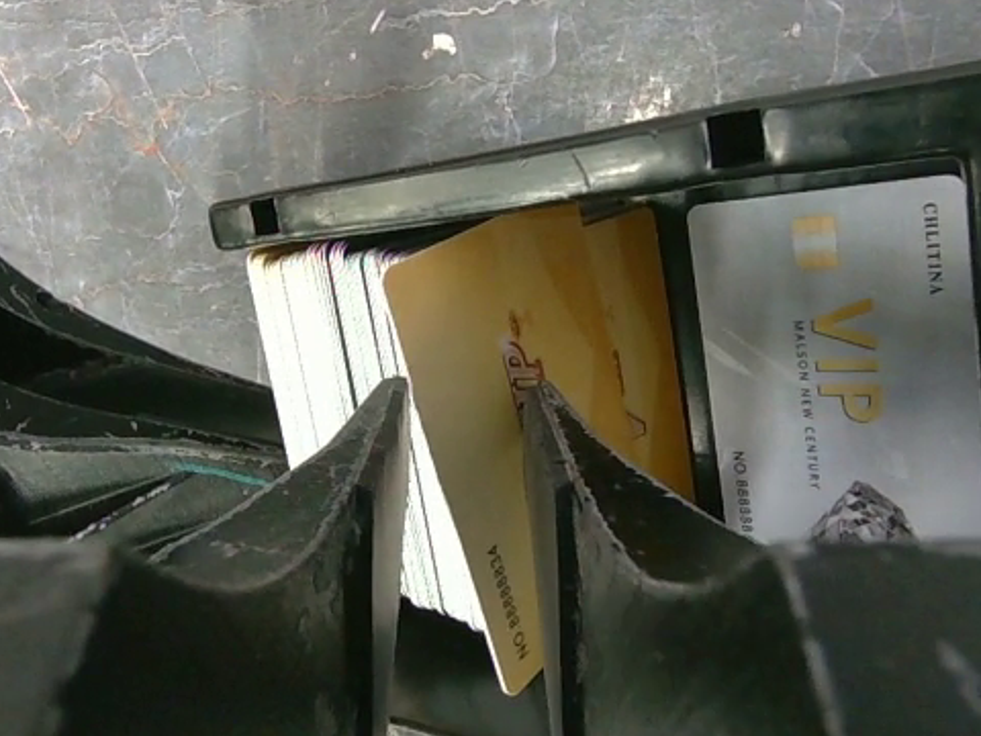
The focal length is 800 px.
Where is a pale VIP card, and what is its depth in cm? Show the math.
Pixel: (834, 293)
Edge pixels: (826, 188), (848, 488)
Size in the image = √((848 - 826)² + (488 - 188)²) = 301 px
True size ≈ 6.5 cm
Depth = focal length · true size / size in the image = 800 · 6.5 / 301 = 17.3 cm
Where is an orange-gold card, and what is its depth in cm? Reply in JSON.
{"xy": [499, 313], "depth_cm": 14.5}
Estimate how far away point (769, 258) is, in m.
0.17
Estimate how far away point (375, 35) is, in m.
0.23
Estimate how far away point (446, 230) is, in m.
0.16
